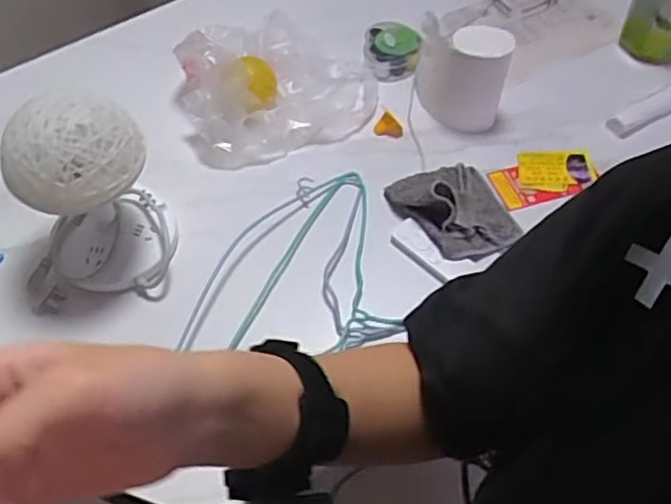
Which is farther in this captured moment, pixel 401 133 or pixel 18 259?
pixel 401 133

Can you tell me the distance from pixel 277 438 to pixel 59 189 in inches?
16.17

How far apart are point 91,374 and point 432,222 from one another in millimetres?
623

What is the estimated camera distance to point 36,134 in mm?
613

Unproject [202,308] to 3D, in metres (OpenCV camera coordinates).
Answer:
(-0.147, 0.063, 0.719)

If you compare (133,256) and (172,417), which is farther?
(133,256)

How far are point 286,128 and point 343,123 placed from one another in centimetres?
9.0

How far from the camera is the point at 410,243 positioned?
2.624ft

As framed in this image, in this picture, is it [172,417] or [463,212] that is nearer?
[172,417]

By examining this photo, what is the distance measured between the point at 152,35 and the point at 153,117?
0.445 feet

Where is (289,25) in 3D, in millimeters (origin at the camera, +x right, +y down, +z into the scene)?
(-71, -350, 1009)

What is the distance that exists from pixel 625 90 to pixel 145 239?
87.9 centimetres

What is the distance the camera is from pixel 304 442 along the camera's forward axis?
328 mm

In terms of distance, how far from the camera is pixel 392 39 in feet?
3.478

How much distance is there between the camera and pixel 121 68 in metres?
1.062

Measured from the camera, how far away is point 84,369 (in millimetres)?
233

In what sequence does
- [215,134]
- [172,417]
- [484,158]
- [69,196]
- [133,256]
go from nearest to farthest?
[172,417] < [69,196] < [133,256] < [215,134] < [484,158]

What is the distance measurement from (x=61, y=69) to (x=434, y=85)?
1.947 feet

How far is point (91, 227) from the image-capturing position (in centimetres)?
75.1

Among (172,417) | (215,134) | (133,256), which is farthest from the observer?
(215,134)

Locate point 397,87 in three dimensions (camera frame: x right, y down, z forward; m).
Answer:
(0.101, -0.268, 1.061)

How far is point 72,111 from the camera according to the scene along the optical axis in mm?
623

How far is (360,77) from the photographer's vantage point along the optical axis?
3.359ft
